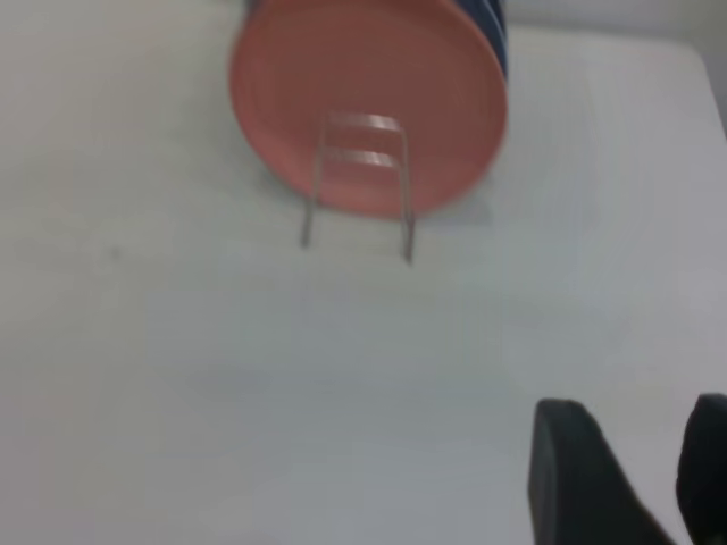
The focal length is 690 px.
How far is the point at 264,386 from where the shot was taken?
19.24 inches

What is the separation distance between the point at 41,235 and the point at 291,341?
0.22 m

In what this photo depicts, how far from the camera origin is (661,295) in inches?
21.38

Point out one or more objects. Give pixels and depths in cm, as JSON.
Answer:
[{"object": "plate rack", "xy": [364, 158], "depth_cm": 55.4}, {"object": "pink plate", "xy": [369, 80], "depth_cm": 50.7}]

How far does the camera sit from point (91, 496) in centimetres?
44.3

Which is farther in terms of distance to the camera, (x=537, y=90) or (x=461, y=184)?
(x=537, y=90)

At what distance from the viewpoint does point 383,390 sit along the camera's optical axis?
1.608 feet

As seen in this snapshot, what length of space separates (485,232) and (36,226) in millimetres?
365

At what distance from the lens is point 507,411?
1.589 ft

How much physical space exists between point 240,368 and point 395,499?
14.2 centimetres

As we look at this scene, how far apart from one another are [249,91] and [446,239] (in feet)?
0.64

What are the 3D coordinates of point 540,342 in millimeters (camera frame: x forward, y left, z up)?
(516, -136, -48)

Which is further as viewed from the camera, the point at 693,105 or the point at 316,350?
the point at 693,105

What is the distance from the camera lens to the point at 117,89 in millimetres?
655

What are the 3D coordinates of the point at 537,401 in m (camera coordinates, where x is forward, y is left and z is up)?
(0.489, -0.127, -0.087)

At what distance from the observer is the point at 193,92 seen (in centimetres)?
65.5

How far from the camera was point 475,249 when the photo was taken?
56.3 cm

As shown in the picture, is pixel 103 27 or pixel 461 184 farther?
pixel 103 27
